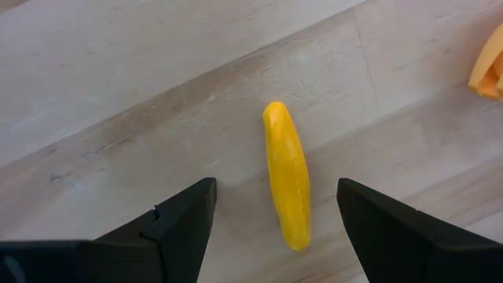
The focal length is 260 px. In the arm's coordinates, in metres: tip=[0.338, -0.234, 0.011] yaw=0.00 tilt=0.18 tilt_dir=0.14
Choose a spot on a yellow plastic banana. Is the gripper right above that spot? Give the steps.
Yellow plastic banana: at (288, 176)
Spot straight below the gripper: (277, 188)
Gap right in the picture ≈ 0.003 m
Gap up in the picture ≈ 0.008 m
Picture right, in the arm's axes = (cos(yaw), sin(yaw)) = (cos(0.00), sin(0.00)) = (1.000, 0.000)
Picture up, in the arm's axes = (-sin(yaw), cos(yaw)) = (0.000, 1.000)
Move = gap right · picture right + gap up · picture up = 0.003 · (1.000, 0.000) + 0.008 · (0.000, 1.000) = (0.003, 0.008) m
New position = tip + move = (0.338, -0.234) + (0.003, 0.008) = (0.341, -0.226) m
Length of the move = √(0.003² + 0.008²) = 0.009 m
Lined up (within 0.02 m)? 0.009 < 0.02, so yes
